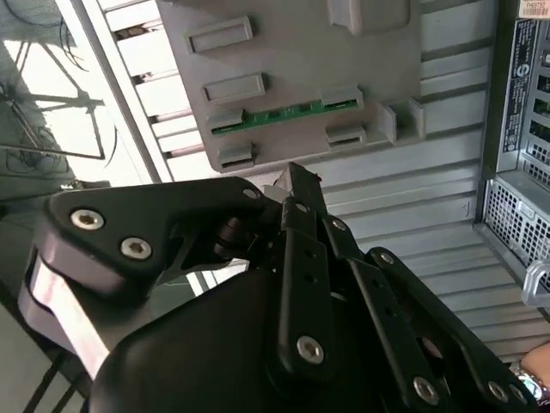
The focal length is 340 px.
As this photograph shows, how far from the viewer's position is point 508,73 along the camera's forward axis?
11.79 inches

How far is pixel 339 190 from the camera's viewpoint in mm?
381

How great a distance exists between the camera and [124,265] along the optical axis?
0.07m

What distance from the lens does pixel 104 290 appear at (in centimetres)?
7.1

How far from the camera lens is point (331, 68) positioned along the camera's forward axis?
0.31m

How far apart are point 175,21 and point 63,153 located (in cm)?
111.4

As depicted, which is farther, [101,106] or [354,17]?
[101,106]

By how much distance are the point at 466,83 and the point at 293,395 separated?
348mm

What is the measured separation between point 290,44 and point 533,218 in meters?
0.27

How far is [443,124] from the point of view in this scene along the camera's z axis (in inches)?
13.42

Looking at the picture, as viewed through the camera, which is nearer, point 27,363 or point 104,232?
point 104,232

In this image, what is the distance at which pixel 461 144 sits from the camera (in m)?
0.35

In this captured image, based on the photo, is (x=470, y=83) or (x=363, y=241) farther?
(x=363, y=241)

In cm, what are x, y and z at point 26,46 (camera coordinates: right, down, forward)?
(-78.3, -49.6, 106.5)

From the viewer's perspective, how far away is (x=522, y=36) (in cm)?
28.2

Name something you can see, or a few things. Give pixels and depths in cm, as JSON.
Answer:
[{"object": "flat grey plastic holder plate", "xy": [284, 52], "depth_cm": 30.3}, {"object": "slatted aluminium worktop", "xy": [412, 198], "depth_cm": 38.5}]

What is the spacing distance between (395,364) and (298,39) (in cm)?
28.8

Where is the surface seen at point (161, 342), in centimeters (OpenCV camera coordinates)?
(-2.0, 2.5, 6.2)
